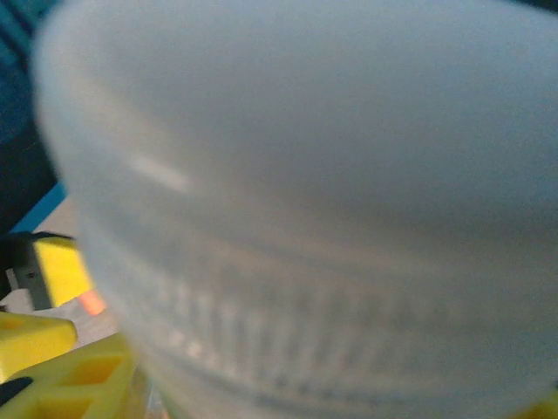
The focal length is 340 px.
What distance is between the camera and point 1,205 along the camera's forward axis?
2.223 feet

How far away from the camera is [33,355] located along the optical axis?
17.1 cm

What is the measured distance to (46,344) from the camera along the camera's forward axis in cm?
17.6

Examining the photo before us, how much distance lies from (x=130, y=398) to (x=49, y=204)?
817mm

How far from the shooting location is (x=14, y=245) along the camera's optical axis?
0.266 m

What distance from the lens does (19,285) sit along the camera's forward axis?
0.273 m

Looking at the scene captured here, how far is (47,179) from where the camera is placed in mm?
744

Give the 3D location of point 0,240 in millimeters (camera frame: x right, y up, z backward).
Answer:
(-218, -21, -263)

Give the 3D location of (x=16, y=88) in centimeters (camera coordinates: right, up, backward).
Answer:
(-50.7, 23.9, -64.9)

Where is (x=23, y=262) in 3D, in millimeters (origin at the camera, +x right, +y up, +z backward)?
(-206, -40, -271)

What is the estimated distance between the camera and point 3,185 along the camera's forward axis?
0.671 m

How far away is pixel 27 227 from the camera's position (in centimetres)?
69.8

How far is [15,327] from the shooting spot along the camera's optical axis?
0.560 ft
